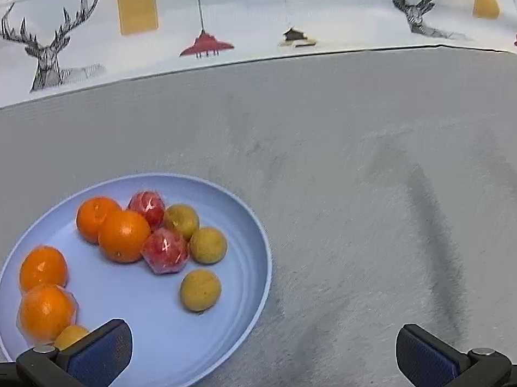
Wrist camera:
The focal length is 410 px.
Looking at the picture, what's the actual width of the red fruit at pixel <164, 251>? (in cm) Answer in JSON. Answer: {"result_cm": 3.0}
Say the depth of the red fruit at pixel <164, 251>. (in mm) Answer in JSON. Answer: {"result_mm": 267}
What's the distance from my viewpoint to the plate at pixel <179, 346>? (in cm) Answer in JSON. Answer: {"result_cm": 24.2}
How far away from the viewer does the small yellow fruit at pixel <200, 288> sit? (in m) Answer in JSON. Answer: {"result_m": 0.251}
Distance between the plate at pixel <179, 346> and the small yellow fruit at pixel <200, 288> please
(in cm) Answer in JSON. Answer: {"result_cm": 3.9}
